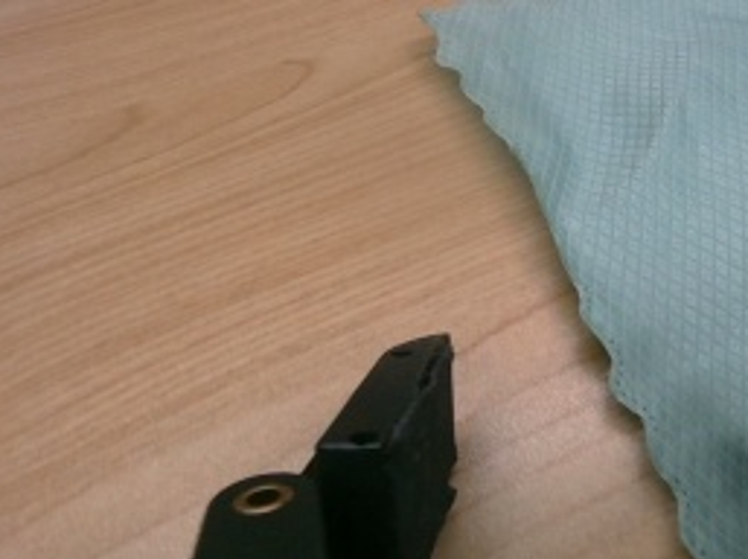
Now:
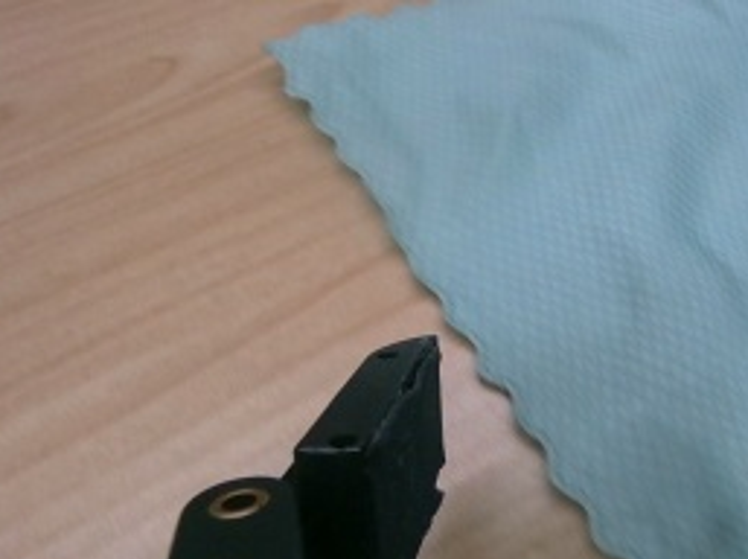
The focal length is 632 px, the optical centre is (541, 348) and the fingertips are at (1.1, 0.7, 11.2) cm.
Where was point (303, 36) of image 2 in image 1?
[461, 8]
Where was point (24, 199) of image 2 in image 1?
[149, 212]
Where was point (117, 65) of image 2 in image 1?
[251, 66]
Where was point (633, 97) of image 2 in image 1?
out of view
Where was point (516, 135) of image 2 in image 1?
[680, 125]
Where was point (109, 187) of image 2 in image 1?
[239, 203]
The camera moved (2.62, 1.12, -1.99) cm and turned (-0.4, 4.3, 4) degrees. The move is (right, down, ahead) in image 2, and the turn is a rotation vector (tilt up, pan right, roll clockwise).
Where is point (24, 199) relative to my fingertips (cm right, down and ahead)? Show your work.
Same point in image 1: (149, 212)
Lens distortion: small
Corrected for the turn = (149, 212) rotated by (0.4, -4.3, -4) degrees = (70, 231)
Shift in x = 70 − 24 = 46 px
Pixels from centre = 70 − 541 = -471 px
Depth = (focal length × move right − pixels from centre × move ahead) / shift = (632 × 2.62 − (-471) × (-1.99)) / 46 = (1655.84 − 937.29) / 46 = 718.55 / 46 = 15.6 cm
Right of the camera ≈ -12.9 cm
Down from the camera ≈ -3.7 cm
Offset = (right, down, depth) − fingertips = (-12.9, -3.7, 15.6) − (1.1, 0.7, 11.2) = (-14.0, -4.4, 4.4) cm
If I closed now, would that point be between the fingertips? no
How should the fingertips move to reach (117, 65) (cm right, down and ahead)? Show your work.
Same point in image 1: (251, 66)
Lens distortion: small
Corrected for the turn = (251, 66) rotated by (0.4, -4.3, -4) degrees = (170, 73)
Shift in x = 170 − 117 = 53 px
Pixels from centre = 170 − 541 = -371 px
Depth = (focal length × move right − pixels from centre × move ahead) / shift = (632 × 2.62 − (-371) × (-1.99)) / 53 = (1655.84 − 738.29) / 53 = 917.55 / 53 = 17.3 cm
Right of the camera ≈ -11.7 cm
Down from the camera ≈ -7.9 cm
Offset = (right, down, depth) − fingertips = (-11.7, -7.9, 17.3) − (1.1, 0.7, 11.2) = (-12.8, -8.6, 6.1) cm
If I closed now, would that point be between the fingertips? no
